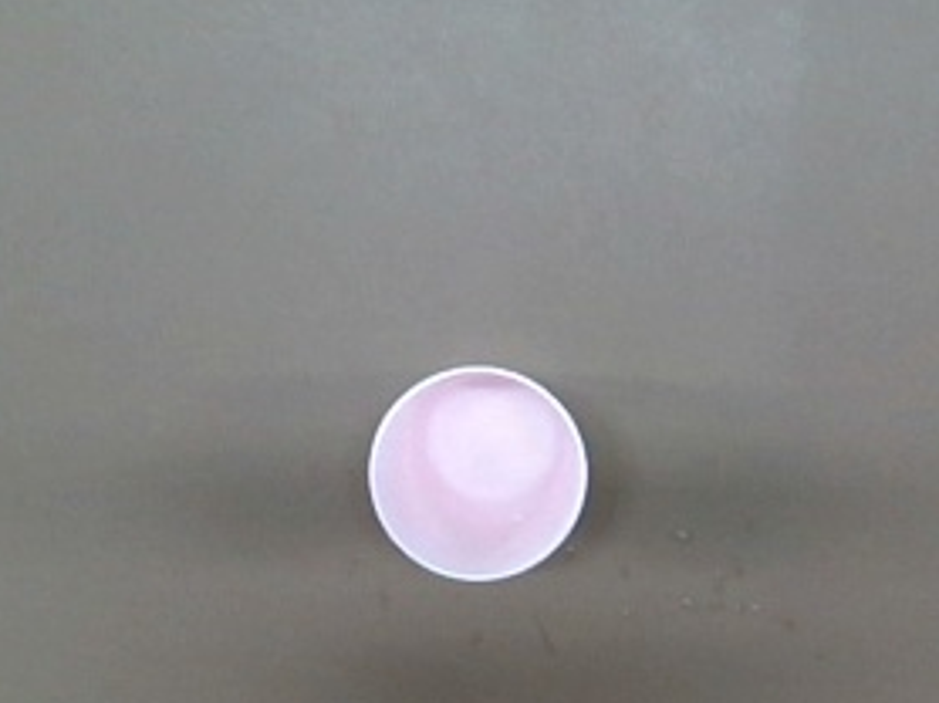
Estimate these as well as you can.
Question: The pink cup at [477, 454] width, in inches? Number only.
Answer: 3.1

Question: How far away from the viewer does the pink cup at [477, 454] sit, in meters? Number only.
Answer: 0.526

